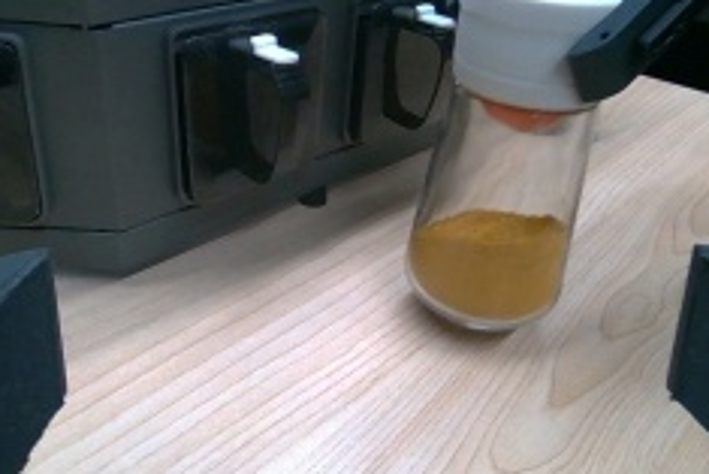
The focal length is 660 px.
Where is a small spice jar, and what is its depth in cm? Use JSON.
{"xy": [490, 240], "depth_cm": 28.5}
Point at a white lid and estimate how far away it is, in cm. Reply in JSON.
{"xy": [535, 4], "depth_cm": 24.0}
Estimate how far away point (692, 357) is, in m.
0.10
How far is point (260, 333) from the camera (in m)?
0.32
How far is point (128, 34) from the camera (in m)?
0.29
